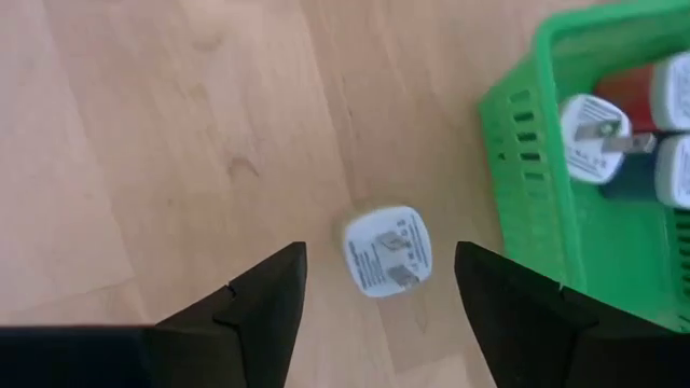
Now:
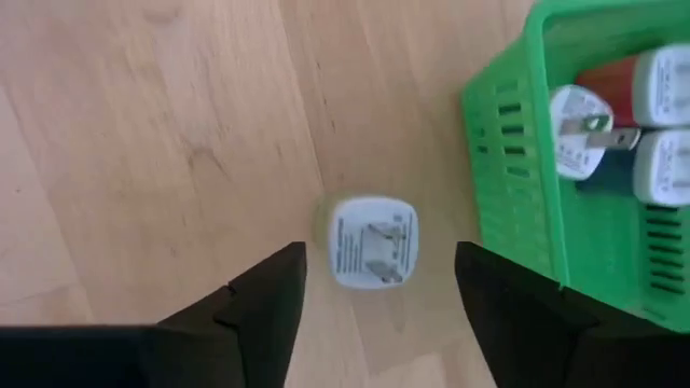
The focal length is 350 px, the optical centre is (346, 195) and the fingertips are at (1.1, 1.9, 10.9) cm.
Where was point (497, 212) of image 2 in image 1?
[516, 216]
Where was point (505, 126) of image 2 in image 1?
[520, 134]
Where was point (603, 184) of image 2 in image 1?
[625, 188]
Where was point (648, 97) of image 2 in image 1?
[666, 102]
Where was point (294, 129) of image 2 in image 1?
[323, 140]
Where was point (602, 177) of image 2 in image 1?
[624, 181]
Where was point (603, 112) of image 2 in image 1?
[618, 118]
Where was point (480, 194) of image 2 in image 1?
[500, 198]
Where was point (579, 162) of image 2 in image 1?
[596, 166]
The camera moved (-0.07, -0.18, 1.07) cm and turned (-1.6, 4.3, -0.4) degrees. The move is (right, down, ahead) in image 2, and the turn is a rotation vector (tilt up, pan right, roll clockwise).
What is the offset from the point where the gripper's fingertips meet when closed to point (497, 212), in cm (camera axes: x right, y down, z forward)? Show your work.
In image 1: (516, 216)
Lens distortion: small
With the camera's turn undone = (516, 216) rotated by (1.6, -4.3, 0.4) degrees = (484, 207)
Disparity in x = 484 - 497 = -13 px
Pixels from centre = 484 - 346 = 138 px
Depth = (focal length × move right - pixels from centre × move ahead) / disparity = (350 × (-0.07) - 138 × 1.07) / (-13) = (-24.5 - 147.66) / (-13) = -172.16 / (-13) = 13.2 cm
Right of the camera = (x - centre x) × depth / focal length = (497 - 346) × 13.2 / 350 = 5.7 cm
Down from the camera = (y - centre y) × depth / focal length = (212 - 195) × 13.2 / 350 = 0.6 cm
From the fingertips = (right, down, depth) - fingertips = (5.7, 0.6, 13.2) - (1.1, 1.9, 10.9) = (4.6, -1.3, 2.3) cm
Between the fingers? no
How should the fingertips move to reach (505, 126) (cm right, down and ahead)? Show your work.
In image 1: (520, 134)
Lens distortion: small
With the camera's turn undone = (520, 134) rotated by (1.6, -4.3, 0.4) degrees = (490, 127)
Disparity in x = 490 - 505 = -15 px
Pixels from centre = 490 - 346 = 144 px
Depth = (focal length × move right - pixels from centre × move ahead) / disparity = (350 × (-0.07) - 144 × 1.07) / (-15) = (-24.5 - 154.08) / (-15) = -178.58 / (-15) = 11.9 cm
Right of the camera = (x - centre x) × depth / focal length = (505 - 346) × 11.9 / 350 = 5.4 cm
Down from the camera = (y - centre y) × depth / focal length = (126 - 195) × 11.9 / 350 = -2.3 cm
From the fingertips = (right, down, depth) - fingertips = (5.4, -2.3, 11.9) - (1.1, 1.9, 10.9) = (4.3, -4.2, 1.0) cm
Between the fingers? no
